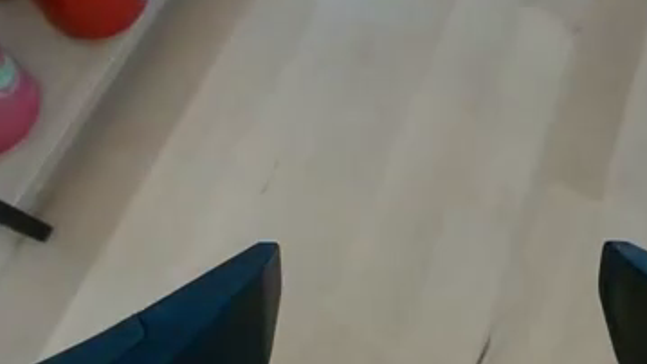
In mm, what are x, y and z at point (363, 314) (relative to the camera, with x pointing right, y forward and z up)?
(25, 355, -80)

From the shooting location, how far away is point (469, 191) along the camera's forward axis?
1.237ft

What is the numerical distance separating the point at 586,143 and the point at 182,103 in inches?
10.95

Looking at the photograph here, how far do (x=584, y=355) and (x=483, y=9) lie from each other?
0.826ft

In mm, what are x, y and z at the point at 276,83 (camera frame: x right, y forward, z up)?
(-32, 410, 69)

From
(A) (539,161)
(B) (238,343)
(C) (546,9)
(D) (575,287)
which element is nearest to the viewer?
(B) (238,343)

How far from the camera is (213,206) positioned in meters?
0.382

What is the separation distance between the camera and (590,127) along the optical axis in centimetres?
38.9

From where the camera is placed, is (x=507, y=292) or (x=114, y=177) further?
(x=114, y=177)

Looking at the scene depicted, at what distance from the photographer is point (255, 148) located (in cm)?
39.4

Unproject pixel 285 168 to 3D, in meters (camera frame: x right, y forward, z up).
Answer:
(-0.024, 0.389, 0.009)

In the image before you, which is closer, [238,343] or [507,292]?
[238,343]

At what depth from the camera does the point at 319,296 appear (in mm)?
360

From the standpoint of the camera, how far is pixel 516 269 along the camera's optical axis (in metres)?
0.359

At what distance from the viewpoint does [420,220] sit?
37.3 cm

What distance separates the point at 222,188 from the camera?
15.18 inches

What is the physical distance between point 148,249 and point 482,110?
0.237 metres

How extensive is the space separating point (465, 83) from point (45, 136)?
269 millimetres

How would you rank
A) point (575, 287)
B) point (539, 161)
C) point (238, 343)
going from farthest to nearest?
point (539, 161), point (575, 287), point (238, 343)

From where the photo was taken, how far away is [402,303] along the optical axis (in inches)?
14.00

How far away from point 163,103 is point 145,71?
0.029 m

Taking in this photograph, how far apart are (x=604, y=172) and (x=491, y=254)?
100 millimetres

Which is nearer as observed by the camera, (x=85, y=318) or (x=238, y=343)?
(x=238, y=343)
